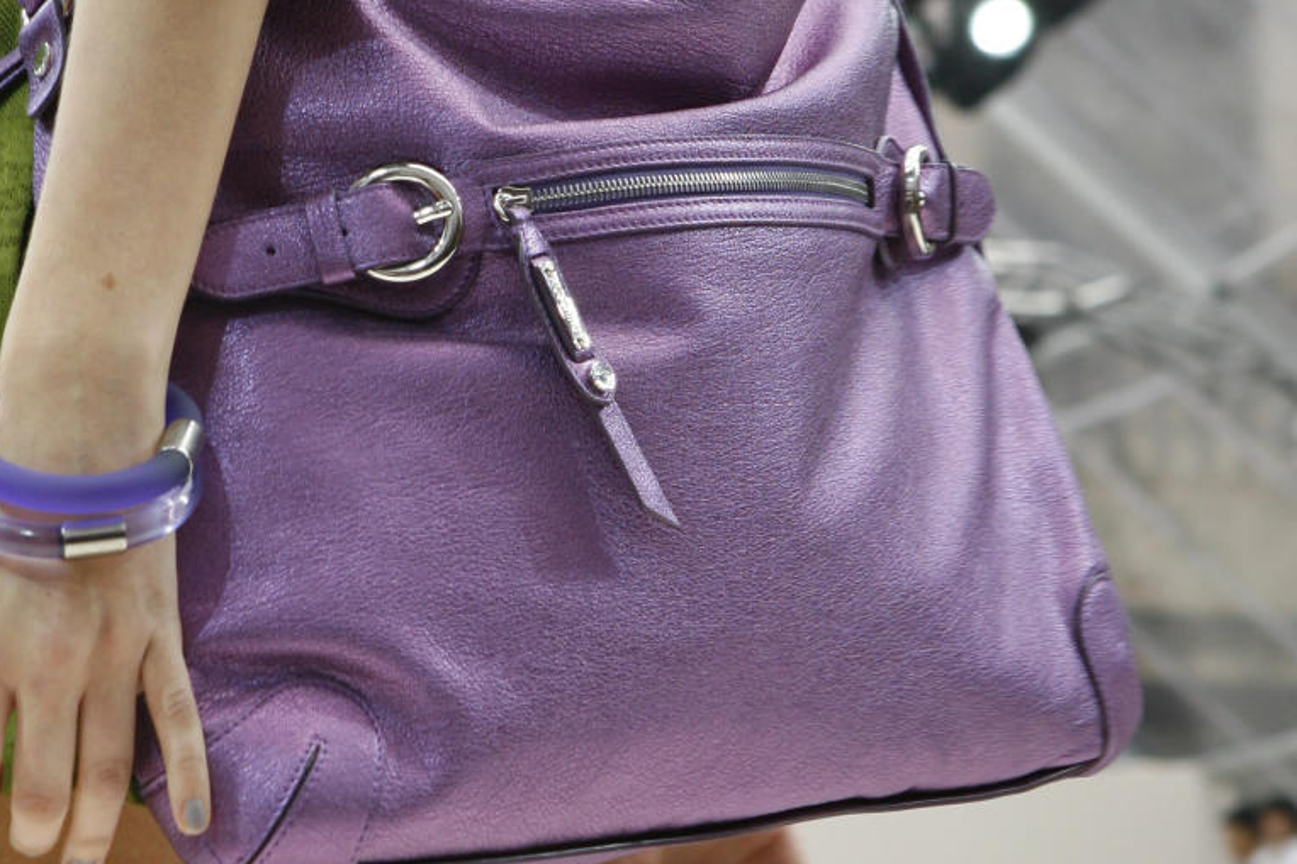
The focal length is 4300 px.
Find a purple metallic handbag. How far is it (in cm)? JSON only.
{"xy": [596, 398], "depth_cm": 157.9}
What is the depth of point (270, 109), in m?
1.614
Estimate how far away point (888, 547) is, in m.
1.636
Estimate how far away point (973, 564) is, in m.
1.668
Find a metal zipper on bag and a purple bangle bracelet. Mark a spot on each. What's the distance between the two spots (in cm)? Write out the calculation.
Metal zipper on bag: pixel (683, 184), depth ≈ 162.5 cm
Purple bangle bracelet: pixel (75, 488), depth ≈ 152.0 cm
Gap across the image ≈ 24.7 cm
Depth gap = 162.5 - 152.0 = 10.5 cm
Distance = sqrt(gap across the image^2 + depth gap^2) = sqrt(24.7^2 + 10.5^2) = 26.8 cm
